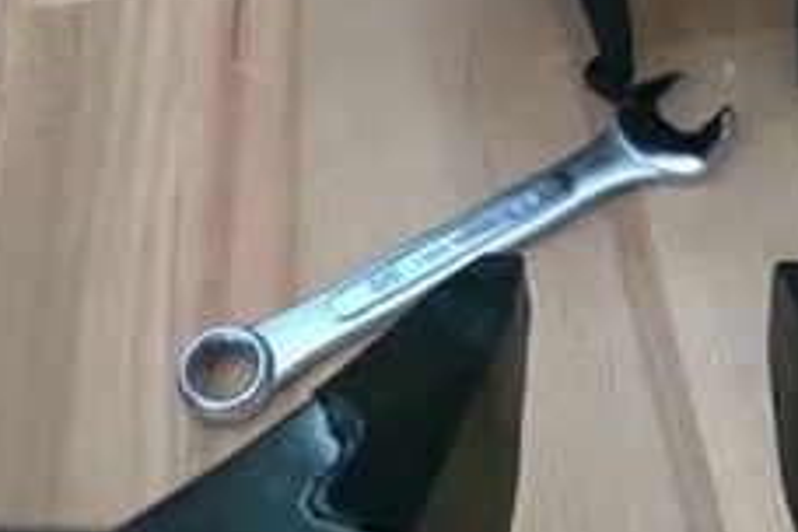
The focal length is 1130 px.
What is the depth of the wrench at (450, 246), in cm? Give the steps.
Actual size ≈ 9.9 cm
Endpoints: (184, 387), (673, 129)
Apparent size = sqrt((673 - 184)^2 + (387 - 129)^2) = 553 px
Depth = focal length * actual size / apparent size = 1130 * 9.9 / 553 = 20.2 cm
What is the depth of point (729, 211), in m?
0.208
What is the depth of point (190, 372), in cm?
19.1
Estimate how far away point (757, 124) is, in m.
0.219
